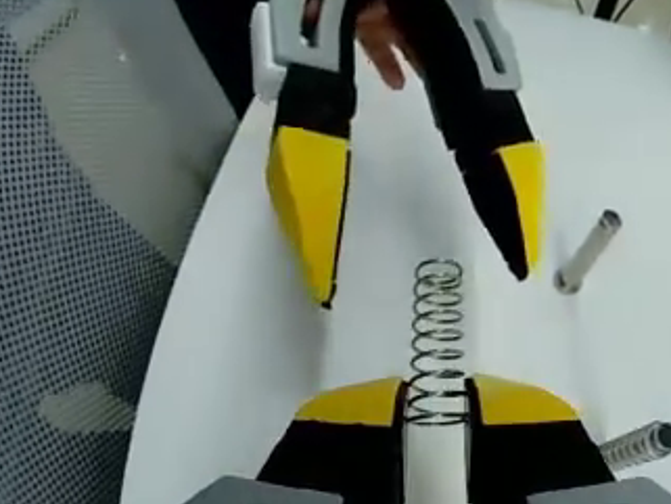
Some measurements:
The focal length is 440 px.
Along the camera's viewing axis, the spot at pixel column 623, row 369 is nineteen centimetres out.
A string stretched from the spot at pixel column 531, row 400 to the spot at pixel column 184, row 300 would measure eighteen centimetres.
Between the spot at pixel column 337, row 413 and the spot at pixel column 561, row 235, the one more in the foreground is the spot at pixel column 337, row 413.
The depth of the spot at pixel column 531, row 400 is nine centimetres.
